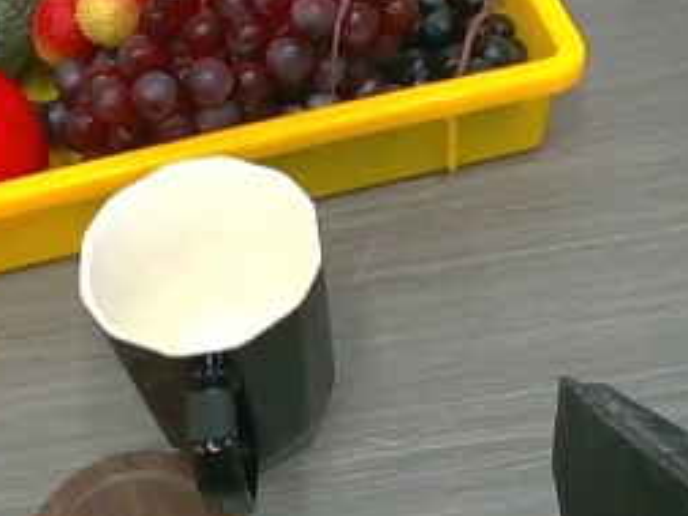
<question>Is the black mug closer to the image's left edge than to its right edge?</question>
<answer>yes</answer>
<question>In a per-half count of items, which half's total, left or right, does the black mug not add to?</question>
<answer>right</answer>
